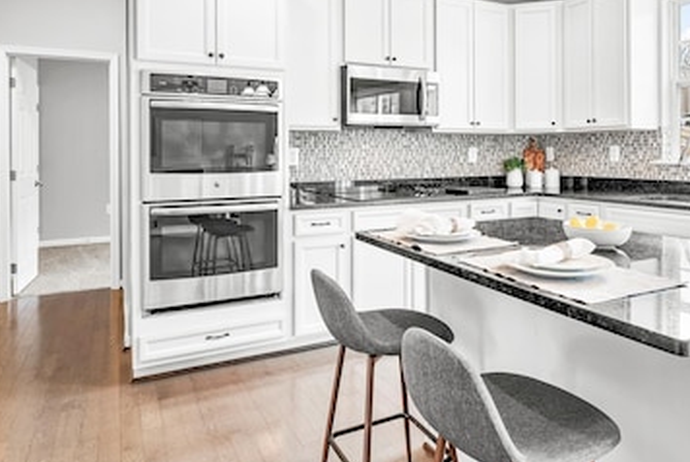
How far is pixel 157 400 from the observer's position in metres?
3.07

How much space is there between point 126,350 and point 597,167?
370 centimetres

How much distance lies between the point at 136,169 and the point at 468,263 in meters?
2.26

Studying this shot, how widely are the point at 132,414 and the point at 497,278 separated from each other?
218cm

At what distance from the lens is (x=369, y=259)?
3.77 metres

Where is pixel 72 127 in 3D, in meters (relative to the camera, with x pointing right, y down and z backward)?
(-3.51, -1.39, -7.56)

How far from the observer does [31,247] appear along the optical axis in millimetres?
5909

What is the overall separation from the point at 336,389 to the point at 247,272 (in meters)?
1.47

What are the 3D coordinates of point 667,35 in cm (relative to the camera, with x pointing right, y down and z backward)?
(235, -141, -381)

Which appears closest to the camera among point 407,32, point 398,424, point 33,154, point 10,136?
point 398,424

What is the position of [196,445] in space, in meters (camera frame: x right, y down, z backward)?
(-0.61, 0.88, -2.58)

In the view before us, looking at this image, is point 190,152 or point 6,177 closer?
point 190,152

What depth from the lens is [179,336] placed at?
337cm

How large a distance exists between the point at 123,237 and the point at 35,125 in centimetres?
246

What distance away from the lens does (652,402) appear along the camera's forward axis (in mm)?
1377

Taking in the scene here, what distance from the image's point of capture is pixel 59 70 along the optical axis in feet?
24.3

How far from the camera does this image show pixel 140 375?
334 centimetres

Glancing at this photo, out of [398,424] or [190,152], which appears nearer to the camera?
[398,424]

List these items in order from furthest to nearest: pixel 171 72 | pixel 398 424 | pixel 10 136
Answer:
pixel 10 136 → pixel 171 72 → pixel 398 424

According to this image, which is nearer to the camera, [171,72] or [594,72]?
[171,72]

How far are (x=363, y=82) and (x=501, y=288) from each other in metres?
2.83

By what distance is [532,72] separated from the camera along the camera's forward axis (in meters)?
4.39

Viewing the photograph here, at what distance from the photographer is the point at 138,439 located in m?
2.66
